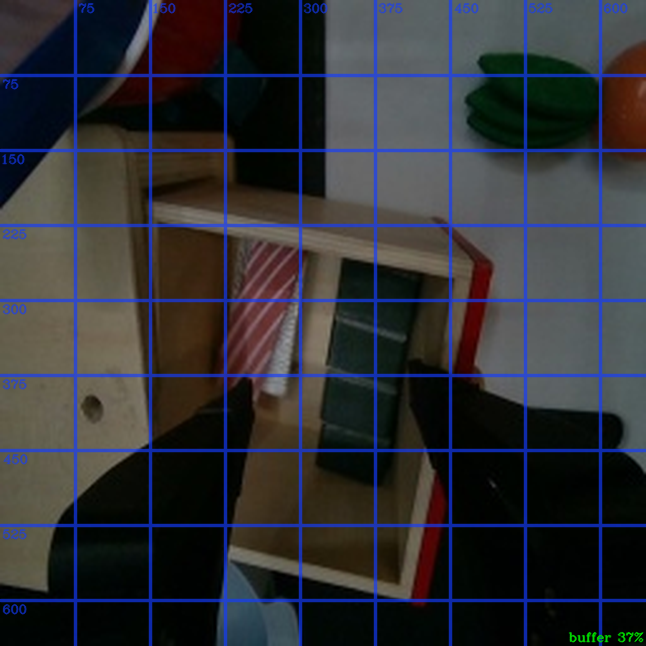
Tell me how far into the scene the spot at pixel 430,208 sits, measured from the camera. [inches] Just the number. 8.3
